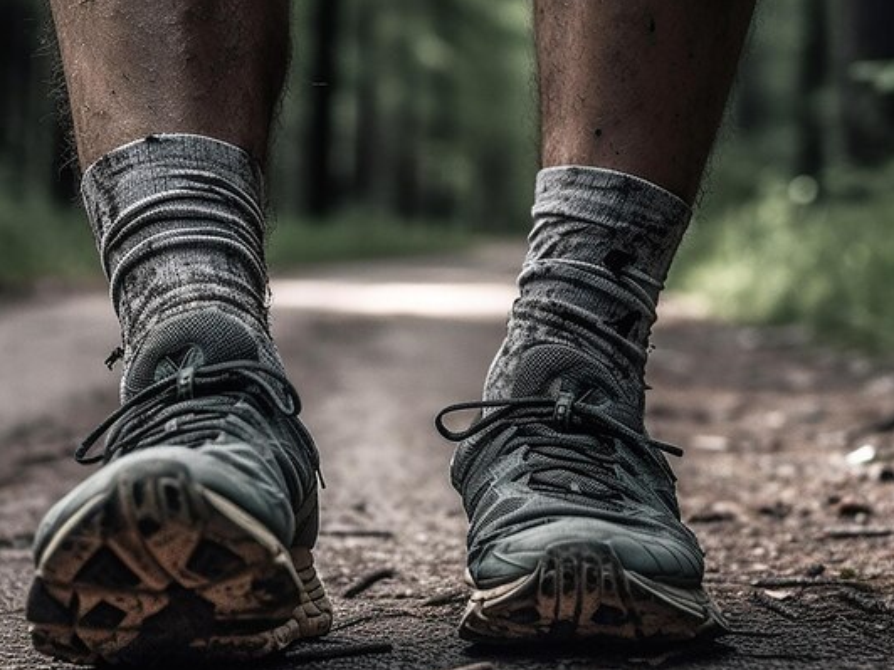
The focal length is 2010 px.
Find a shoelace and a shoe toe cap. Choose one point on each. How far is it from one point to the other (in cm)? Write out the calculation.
Shoelace: pixel (560, 432), depth: about 89.8 cm
Shoe toe cap: pixel (590, 531), depth: about 82.6 cm
Difference across the image: about 3.7 cm
Depth difference = 89.8 - 82.6 = 7.2 cm
Straight-line distance = sqrt(difference across the image^2 + depth difference^2) = sqrt(3.7^2 + 7.2^2) = 8.1 cm
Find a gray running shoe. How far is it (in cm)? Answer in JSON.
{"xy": [185, 512], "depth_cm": 74.9}
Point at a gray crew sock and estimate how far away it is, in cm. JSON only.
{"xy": [180, 232], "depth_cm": 88.1}
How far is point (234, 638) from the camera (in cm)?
78.9
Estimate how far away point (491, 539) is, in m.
0.853
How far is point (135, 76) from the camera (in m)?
0.901
